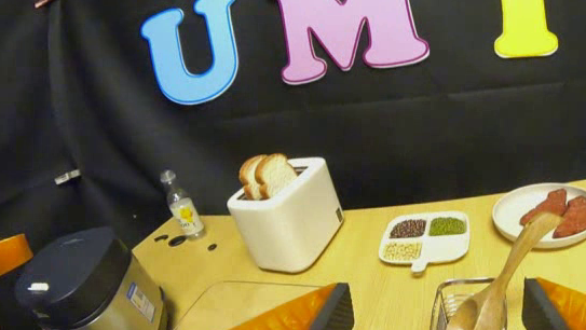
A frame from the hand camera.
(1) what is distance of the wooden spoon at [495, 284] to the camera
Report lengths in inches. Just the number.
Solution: 11.3
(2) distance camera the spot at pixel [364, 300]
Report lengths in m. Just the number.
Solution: 0.502
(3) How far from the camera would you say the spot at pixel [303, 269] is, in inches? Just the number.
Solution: 24.8
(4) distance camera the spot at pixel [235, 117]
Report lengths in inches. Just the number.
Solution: 35.8
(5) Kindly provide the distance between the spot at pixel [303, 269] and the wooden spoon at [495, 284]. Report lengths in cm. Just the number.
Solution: 39.5
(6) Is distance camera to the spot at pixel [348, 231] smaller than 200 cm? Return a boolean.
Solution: True
